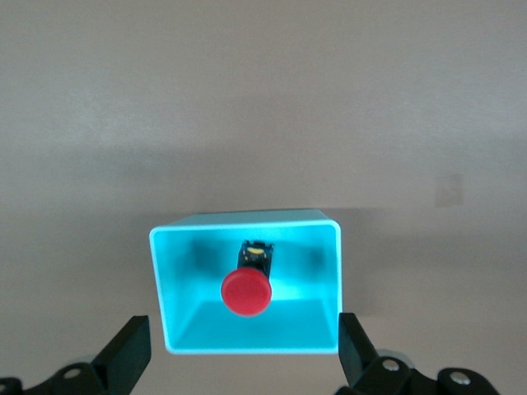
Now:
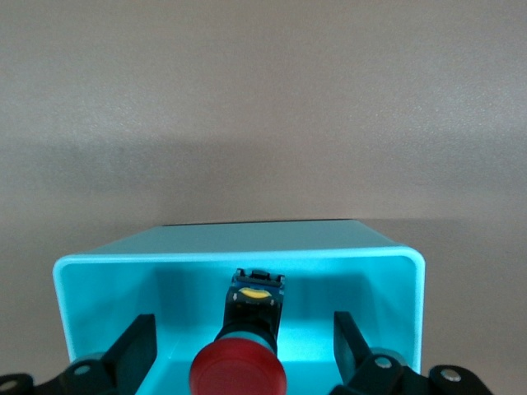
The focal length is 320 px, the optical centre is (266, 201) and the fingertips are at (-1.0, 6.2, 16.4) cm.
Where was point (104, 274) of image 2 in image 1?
[170, 241]
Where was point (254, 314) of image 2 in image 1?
[255, 262]
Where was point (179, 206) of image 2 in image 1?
[207, 200]
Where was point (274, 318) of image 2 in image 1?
[266, 265]
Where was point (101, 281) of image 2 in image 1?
[169, 246]
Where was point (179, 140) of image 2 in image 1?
[203, 147]
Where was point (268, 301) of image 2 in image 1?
[263, 255]
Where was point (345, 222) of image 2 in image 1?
[308, 210]
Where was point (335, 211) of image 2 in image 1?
[302, 203]
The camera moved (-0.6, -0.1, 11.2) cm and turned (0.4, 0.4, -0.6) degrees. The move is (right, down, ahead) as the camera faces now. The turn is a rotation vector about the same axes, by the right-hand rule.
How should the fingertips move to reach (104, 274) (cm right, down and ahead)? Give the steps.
Match in image 1: (170, 241)
Lens distortion: small
Without the rotation = (170, 241) rotated by (-0.4, -0.4, 0.6) degrees = (167, 242)
Shift in x = 167 - 104 = 63 px
Pixels from centre = 167 - 266 = -99 px
Depth = (focal length · move right - pixels from centre · move ahead) / shift = (320 · (-0.6) - (-99) · 11.2) / 63 = (-192 - (-1108.8)) / 63 = 916.8 / 63 = 14.6 cm
Right of the camera = (x - centre x) · depth / focal length = (104 - 266) · 14.6 / 320 = -7.4 cm
Down from the camera = (y - centre y) · depth / focal length = (274 - 201) · 14.6 / 320 = 3.3 cm
Offset = (right, down, depth) - fingertips = (-7.4, 3.3, 14.6) - (-1.0, 6.2, 16.4) = (-6.4, -2.9, -1.8) cm
If I closed now, would that point be between the fingertips? no
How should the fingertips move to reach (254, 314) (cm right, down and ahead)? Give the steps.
Match in image 1: (255, 262)
Lens distortion: small
Without the rotation = (255, 262) rotated by (-0.4, -0.4, 0.6) degrees = (252, 264)
Shift in y = 264 - 314 = -50 px
Pixels from centre = 264 - 201 = 63 px
Depth = (focal length · move down - pixels from centre · move ahead) / shift = (320 · (-0.1) - 63 · 11.2) / (-50) = (-32 - 705.6) / (-50) = -737.6 / (-50) = 14.8 cm
Right of the camera = (x - centre x) · depth / focal length = (254 - 266) · 14.8 / 320 = -0.6 cm
Down from the camera = (y - centre y) · depth / focal length = (314 - 201) · 14.8 / 320 = 5.2 cm
Offset = (right, down, depth) - fingertips = (-0.6, 5.2, 14.8) - (-1.0, 6.2, 16.4) = (0.4, -1.0, -1.6) cm
If I closed now, would that point be between the fingertips? maybe
